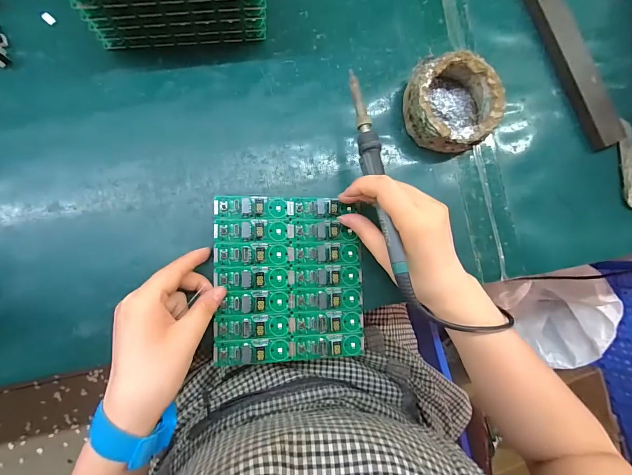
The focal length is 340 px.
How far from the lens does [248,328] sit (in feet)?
0.984

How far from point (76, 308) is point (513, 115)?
0.463 m

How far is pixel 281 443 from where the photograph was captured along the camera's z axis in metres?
0.218

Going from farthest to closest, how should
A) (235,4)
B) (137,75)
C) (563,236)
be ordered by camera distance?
1. (563,236)
2. (137,75)
3. (235,4)

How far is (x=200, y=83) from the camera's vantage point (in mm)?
325

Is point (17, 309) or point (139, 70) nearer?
point (17, 309)

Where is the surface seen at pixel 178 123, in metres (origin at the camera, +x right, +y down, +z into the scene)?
(-0.131, -0.108, 0.318)

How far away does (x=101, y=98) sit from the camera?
0.309 metres

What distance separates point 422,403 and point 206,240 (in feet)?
1.017

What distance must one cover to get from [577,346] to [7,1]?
3.670 ft

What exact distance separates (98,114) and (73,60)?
56 mm

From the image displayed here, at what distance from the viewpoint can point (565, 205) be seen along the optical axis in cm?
35.9

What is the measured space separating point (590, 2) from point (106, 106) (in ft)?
1.728

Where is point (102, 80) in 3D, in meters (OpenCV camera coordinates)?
(-0.198, -0.145, 0.311)

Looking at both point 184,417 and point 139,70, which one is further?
point 184,417

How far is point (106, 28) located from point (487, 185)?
38.4 cm

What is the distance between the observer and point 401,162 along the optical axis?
338 millimetres

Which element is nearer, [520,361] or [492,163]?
[520,361]

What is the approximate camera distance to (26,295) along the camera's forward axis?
291 millimetres

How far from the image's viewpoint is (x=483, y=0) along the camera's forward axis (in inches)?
14.09

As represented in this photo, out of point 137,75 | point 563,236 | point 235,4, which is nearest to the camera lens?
point 235,4

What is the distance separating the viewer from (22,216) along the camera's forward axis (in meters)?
0.291

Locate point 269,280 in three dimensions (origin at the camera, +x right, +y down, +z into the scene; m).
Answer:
(-0.043, 0.039, 0.308)
